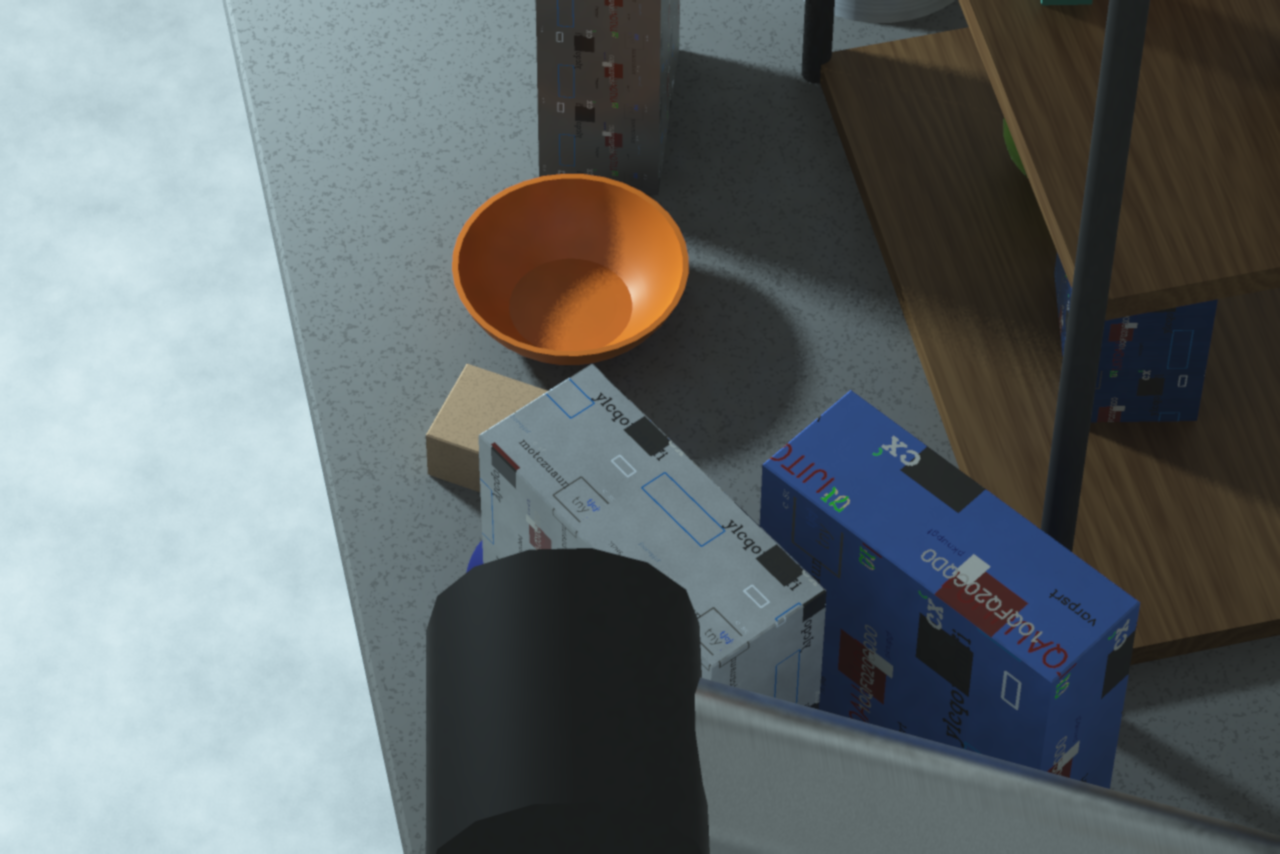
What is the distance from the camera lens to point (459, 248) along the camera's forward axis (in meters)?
2.18

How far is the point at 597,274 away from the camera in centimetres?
221.5

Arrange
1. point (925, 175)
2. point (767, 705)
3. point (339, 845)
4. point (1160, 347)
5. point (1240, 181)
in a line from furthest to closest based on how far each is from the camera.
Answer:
point (339, 845) → point (925, 175) → point (1160, 347) → point (1240, 181) → point (767, 705)

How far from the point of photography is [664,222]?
7.202 ft

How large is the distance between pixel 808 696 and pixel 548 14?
0.44m

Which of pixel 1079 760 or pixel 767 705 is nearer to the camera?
pixel 767 705

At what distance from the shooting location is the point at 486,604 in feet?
5.42

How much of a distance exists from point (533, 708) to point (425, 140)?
710mm

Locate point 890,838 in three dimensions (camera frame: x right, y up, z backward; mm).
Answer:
(95, -157, -1685)

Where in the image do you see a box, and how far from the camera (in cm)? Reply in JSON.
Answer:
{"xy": [948, 601], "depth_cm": 184.0}

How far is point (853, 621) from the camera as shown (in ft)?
6.26

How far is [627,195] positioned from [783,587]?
43.3cm

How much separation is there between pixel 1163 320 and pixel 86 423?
44.31 inches

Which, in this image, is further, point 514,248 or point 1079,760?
point 514,248

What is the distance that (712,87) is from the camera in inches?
90.45

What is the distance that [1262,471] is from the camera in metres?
2.13

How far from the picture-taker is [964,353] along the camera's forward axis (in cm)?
217.2

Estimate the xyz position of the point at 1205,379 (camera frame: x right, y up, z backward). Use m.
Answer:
(0.277, 0.023, -2.163)
